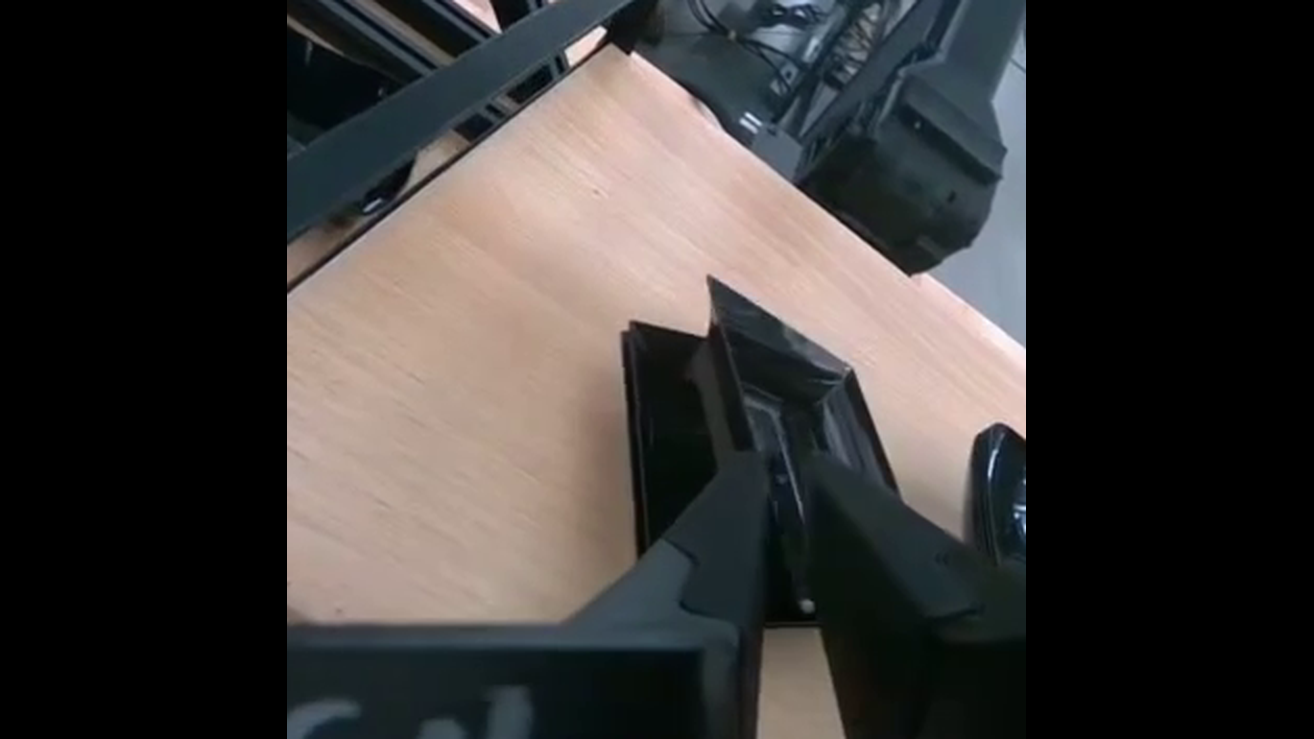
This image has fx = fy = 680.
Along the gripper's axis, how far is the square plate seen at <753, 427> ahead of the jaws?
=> About 2.4 centimeters along the axis.
